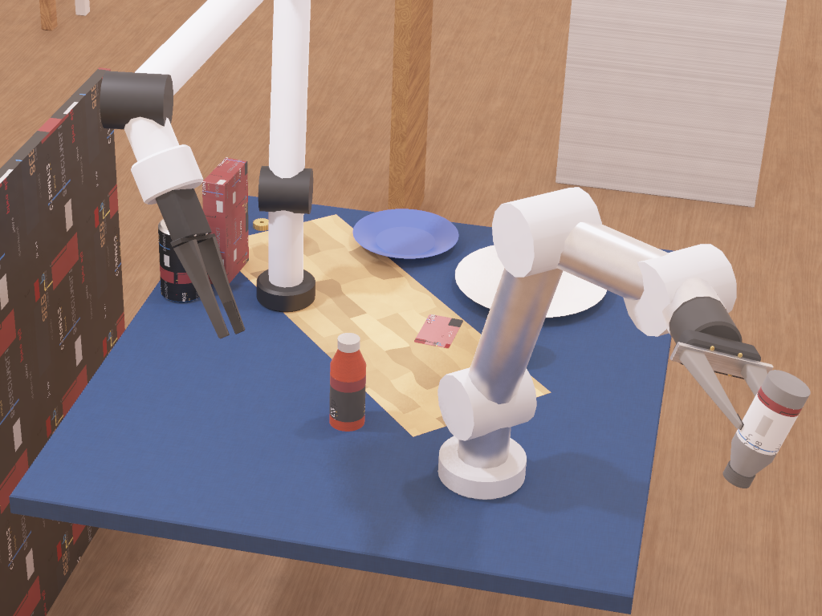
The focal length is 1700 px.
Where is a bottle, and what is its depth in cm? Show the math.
Pixel: (765, 427)
Edge pixels: (733, 484), (793, 376)
Size in the image = √((793 − 733)² + (484 − 376)²) = 124 px
Real size ≈ 12.6 cm
Distance from the camera = focal length × real size ÷ size in the image = 1700 × 12.6 ÷ 124 = 172.7 cm
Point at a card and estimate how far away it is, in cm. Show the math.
Pixel: (438, 331)
Edge pixels: (421, 328), (455, 334)
Size in the image = √((455 − 421)² + (334 − 328)²) = 35 px
Real size ≈ 5.2 cm
Distance from the camera = focal length × real size ÷ size in the image = 1700 × 5.2 ÷ 35 = 252.6 cm
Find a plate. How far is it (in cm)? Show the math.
Pixel: (405, 233)
Edge pixels: (353, 233), (457, 233)
Size in the image = 457 − 353 = 104 px
Real size ≈ 17.1 cm
Distance from the camera = focal length × real size ÷ size in the image = 1700 × 17.1 ÷ 104 = 279.5 cm
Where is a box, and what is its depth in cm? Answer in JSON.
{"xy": [229, 212], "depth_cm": 257.4}
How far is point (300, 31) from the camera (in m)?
2.429
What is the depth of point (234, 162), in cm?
260.4
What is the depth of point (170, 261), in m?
2.539
